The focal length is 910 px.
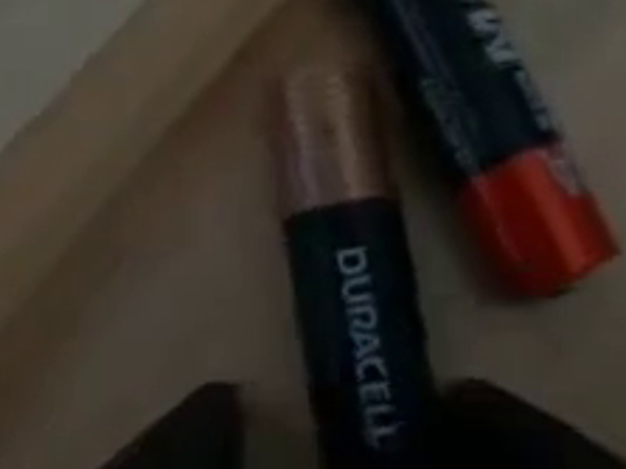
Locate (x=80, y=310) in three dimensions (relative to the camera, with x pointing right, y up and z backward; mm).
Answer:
(-28, -9, -105)

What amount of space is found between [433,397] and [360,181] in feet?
0.082

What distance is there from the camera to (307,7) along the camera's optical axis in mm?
112

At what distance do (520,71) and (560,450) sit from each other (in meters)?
0.039

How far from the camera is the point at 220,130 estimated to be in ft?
0.359

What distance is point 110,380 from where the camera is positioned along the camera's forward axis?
10.4 centimetres

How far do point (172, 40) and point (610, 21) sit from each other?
5.3 cm

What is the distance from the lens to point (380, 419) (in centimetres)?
9.7

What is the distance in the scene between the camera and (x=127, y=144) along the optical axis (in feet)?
0.357

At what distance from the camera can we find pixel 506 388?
0.106m

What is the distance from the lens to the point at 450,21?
0.098 m

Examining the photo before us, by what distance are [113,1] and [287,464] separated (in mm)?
60

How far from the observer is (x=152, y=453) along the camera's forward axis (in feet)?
0.276

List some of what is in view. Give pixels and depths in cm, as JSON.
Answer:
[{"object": "copper-top battery", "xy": [346, 318], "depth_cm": 9.9}, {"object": "red-tipped battery", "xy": [481, 88], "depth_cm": 9.7}]

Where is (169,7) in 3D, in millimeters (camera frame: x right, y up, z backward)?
(-18, 28, -112)
